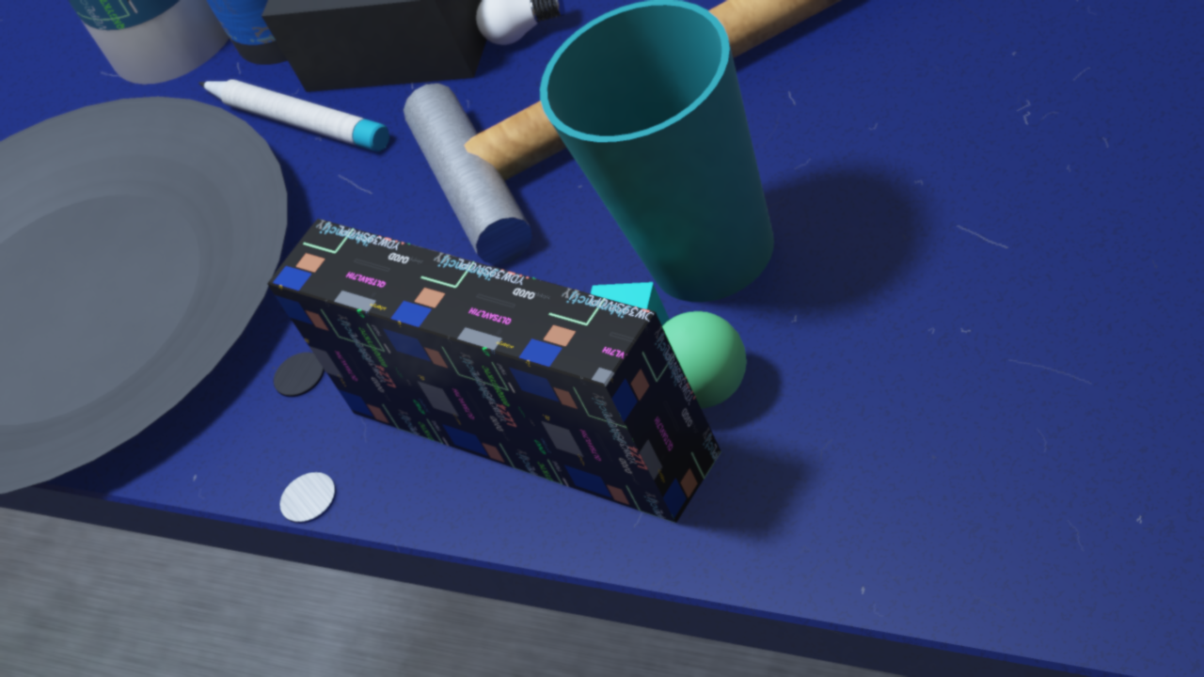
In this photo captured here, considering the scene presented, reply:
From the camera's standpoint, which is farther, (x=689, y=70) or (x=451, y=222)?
(x=451, y=222)

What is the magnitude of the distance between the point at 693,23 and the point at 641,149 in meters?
0.070

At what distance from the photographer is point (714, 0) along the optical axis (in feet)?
3.461

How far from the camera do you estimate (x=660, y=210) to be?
87.8cm

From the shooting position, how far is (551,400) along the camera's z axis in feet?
2.722

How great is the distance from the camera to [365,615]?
71.16 inches

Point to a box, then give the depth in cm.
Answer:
(501,366), 83.0 cm

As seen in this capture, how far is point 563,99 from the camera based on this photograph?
2.918ft

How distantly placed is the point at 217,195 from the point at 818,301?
32.6cm

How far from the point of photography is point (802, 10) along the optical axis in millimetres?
1010

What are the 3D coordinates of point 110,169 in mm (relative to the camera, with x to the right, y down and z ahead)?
(-252, -87, 1110)

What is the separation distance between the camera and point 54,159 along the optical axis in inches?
44.21

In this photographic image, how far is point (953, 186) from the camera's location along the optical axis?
92.7 cm

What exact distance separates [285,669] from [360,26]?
0.863m

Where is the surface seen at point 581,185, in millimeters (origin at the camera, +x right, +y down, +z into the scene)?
(-9, -71, 1002)

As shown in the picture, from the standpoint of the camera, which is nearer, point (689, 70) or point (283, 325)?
point (689, 70)

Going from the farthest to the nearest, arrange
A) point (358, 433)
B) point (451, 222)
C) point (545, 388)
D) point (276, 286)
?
point (451, 222) > point (358, 433) > point (276, 286) > point (545, 388)

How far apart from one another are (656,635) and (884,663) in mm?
896
